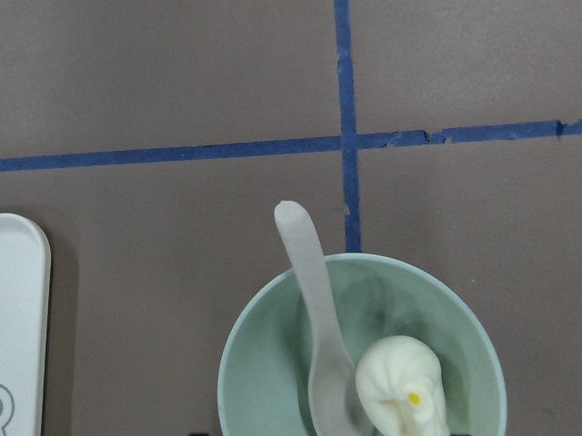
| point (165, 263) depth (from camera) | 281 mm |
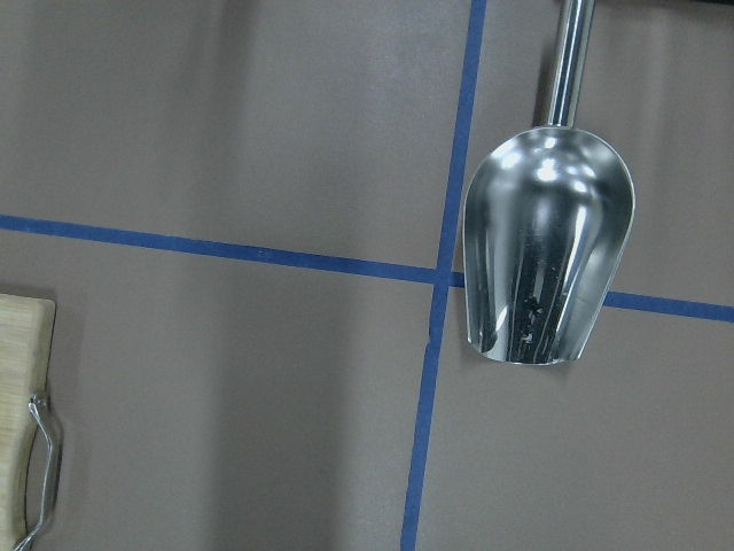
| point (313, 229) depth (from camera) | 359 mm |
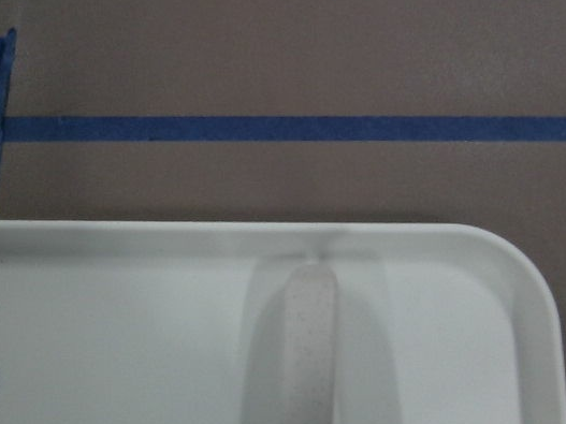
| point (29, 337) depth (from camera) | 167 mm |
